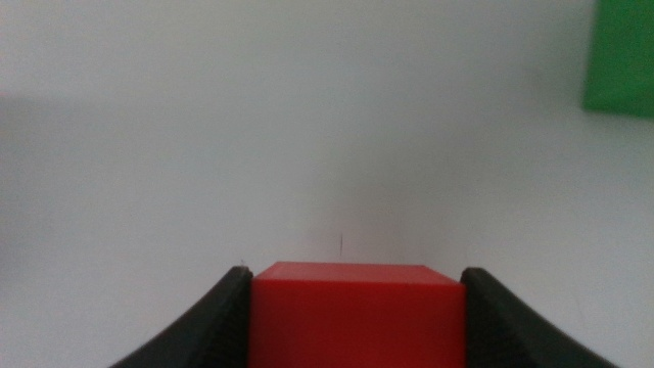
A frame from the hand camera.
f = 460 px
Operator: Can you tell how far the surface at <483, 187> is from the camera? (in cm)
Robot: 18.6
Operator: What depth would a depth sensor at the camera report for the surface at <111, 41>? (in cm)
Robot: 18.1
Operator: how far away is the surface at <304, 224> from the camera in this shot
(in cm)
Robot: 18.2
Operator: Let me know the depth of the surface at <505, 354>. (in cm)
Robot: 9.0
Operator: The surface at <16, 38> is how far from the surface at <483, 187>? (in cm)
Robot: 19.2
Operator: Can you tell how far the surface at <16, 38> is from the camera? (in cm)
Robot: 17.8
